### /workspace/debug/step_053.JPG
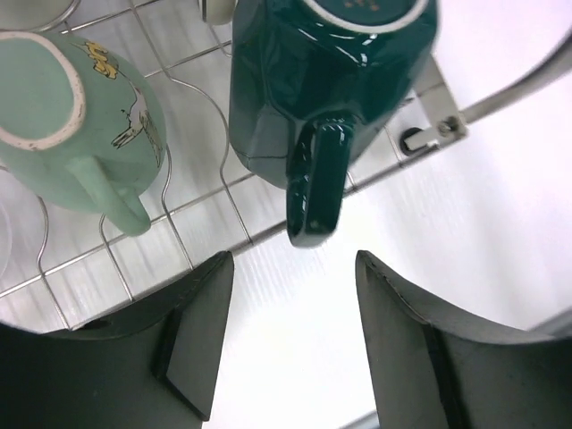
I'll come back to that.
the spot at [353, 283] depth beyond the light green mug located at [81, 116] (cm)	13.2
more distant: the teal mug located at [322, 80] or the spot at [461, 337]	teal mug located at [322, 80]
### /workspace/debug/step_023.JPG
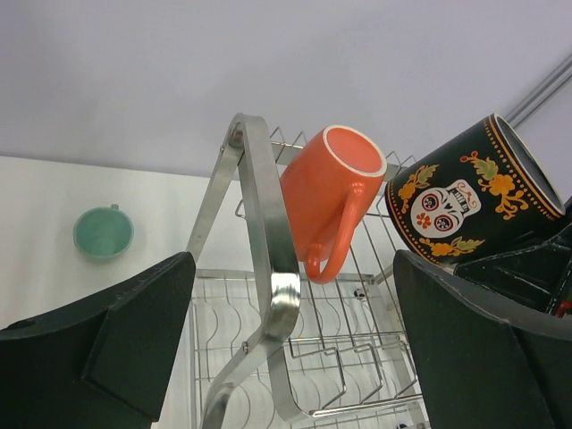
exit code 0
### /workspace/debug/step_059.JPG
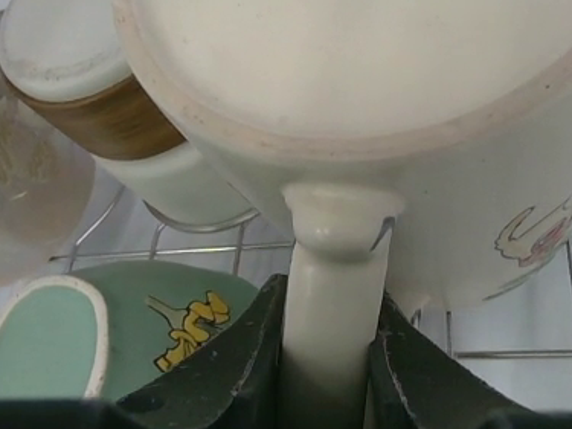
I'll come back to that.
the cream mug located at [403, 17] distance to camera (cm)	9.7
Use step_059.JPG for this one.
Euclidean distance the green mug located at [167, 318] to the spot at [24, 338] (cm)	3.6
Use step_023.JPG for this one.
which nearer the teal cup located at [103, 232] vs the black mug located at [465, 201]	black mug
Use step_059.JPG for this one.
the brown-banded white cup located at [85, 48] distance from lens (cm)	16.2
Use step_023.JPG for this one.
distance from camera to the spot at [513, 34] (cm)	66.8
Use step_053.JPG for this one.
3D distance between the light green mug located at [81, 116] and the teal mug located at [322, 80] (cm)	10.2
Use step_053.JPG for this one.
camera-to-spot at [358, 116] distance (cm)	12.7
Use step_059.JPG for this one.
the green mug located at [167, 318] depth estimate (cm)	16.4
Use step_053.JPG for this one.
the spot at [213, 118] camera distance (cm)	25.9
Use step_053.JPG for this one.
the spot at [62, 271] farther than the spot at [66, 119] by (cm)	9.6
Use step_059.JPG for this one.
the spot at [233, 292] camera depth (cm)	18.8
